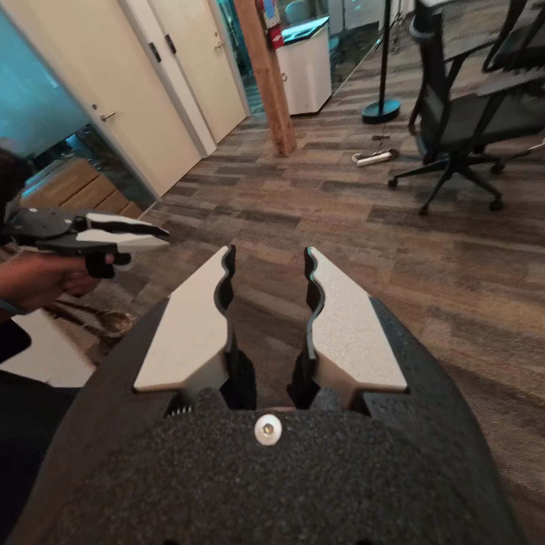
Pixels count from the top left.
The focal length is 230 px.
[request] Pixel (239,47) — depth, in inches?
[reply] 130.4
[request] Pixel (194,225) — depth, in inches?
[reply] 92.1
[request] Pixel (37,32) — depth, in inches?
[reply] 70.1
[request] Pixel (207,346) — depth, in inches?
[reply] 2.9
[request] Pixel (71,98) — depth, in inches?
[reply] 79.4
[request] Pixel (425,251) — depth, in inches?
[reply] 55.7
